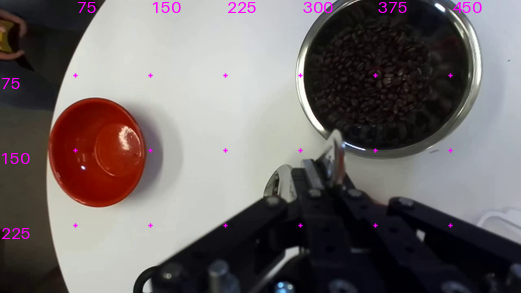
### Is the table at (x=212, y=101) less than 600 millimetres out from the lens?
Yes

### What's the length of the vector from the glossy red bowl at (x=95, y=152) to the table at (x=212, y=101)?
About 216 millimetres

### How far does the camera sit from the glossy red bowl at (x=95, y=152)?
About 497 millimetres

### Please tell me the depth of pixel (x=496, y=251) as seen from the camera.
About 94 millimetres

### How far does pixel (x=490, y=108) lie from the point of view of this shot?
About 395 millimetres

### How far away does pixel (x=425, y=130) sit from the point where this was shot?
About 364 millimetres

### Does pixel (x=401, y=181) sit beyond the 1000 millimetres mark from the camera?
No

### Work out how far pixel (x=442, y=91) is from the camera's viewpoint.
About 367 millimetres

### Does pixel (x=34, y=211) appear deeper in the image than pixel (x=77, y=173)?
Yes

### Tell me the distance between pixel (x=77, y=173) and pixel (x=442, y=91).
About 539 millimetres

